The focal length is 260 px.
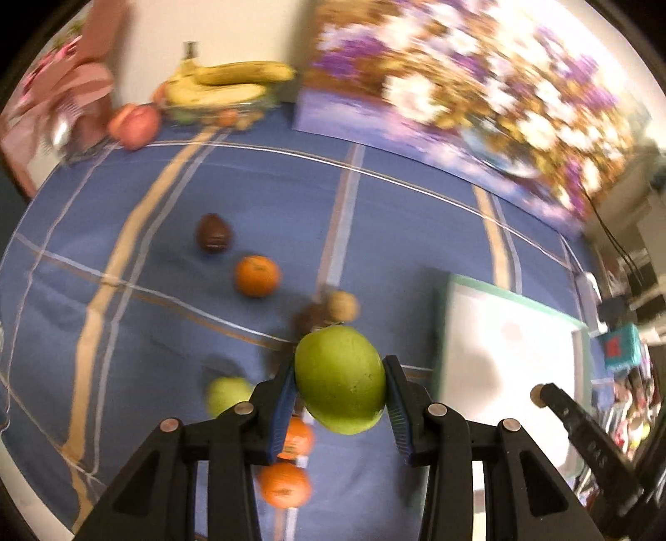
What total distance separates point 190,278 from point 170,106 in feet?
0.955

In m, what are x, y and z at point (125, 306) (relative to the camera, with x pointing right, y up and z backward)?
(-0.205, -0.014, -0.185)

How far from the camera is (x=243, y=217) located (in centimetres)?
24.3

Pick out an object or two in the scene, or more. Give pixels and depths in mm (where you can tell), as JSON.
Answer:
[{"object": "flower painting", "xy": [458, 83]}, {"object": "dark brown fruit", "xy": [213, 233], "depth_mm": 207}, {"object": "blue checked tablecloth", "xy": [375, 200], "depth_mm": 281}, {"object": "tan round fruit", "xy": [342, 306], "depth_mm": 207}, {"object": "reddish peach", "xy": [135, 125]}, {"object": "large green fruit", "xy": [339, 381], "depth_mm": 89}]

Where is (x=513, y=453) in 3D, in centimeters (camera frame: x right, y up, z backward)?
(5.0, -4.5, -4.8)

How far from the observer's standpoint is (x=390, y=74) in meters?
0.237

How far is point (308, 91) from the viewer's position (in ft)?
0.884

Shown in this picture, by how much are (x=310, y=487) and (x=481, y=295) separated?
0.247 meters

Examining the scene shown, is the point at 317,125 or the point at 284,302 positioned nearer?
the point at 284,302

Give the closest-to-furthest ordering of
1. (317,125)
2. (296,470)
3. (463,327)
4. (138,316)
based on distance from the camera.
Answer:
(296,470) < (138,316) < (463,327) < (317,125)

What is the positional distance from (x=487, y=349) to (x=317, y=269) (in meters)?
0.196

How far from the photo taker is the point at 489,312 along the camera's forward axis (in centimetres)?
25.0

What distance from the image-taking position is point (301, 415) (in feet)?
0.604

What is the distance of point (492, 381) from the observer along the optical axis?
0.722ft

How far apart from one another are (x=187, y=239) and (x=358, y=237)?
17.6 cm

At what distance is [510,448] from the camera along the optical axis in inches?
1.97

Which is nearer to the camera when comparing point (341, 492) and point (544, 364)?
point (341, 492)

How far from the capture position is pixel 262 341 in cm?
20.2
